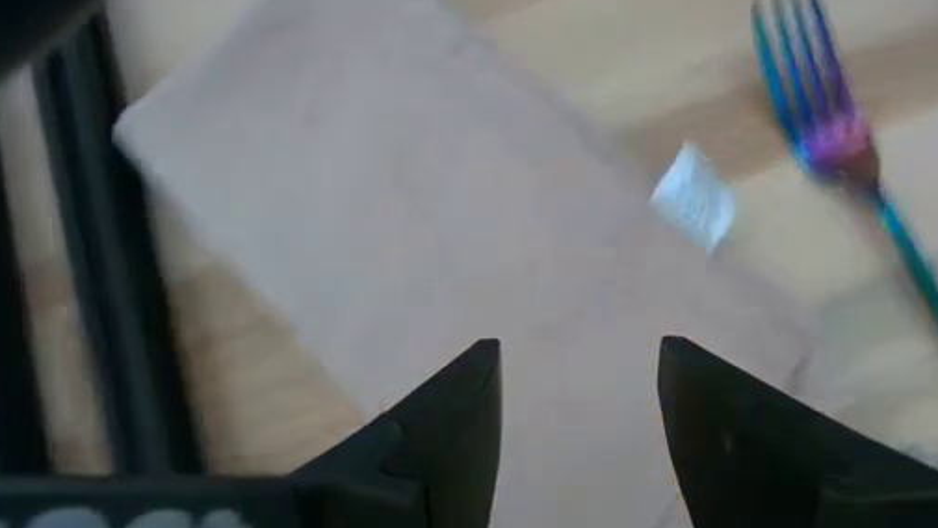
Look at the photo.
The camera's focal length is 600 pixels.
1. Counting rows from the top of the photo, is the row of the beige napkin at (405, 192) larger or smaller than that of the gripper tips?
Smaller.
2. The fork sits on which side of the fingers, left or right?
Right.
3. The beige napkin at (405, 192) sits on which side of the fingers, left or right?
Left.
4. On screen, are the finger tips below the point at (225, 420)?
No.
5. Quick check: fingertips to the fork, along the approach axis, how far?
10 cm.
